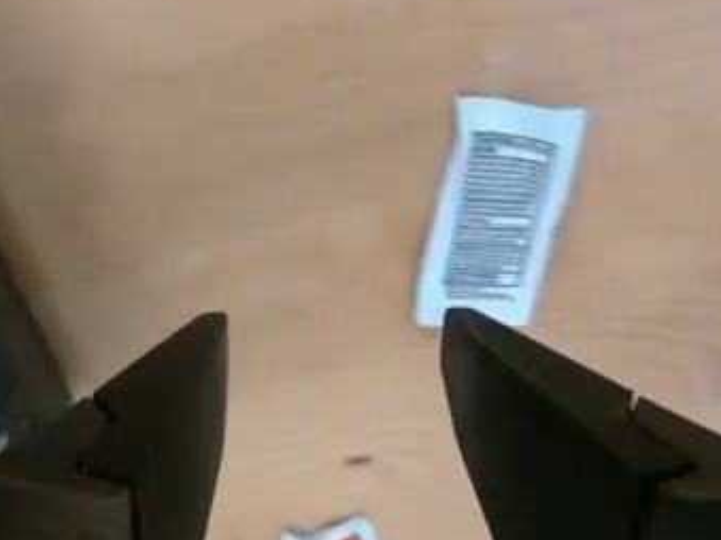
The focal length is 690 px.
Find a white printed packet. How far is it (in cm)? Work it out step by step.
Location: (498, 213)
Edges: (439, 203), (558, 229)
Apparent size = √((558 - 439)² + (229 - 203)²) = 122 px
True size ≈ 3.3 cm
Distance from the camera = focal length · true size / apparent size = 690 · 3.3 / 122 = 18.7 cm
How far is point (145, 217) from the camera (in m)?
0.18
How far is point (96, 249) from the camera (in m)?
0.19
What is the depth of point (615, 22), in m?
0.16
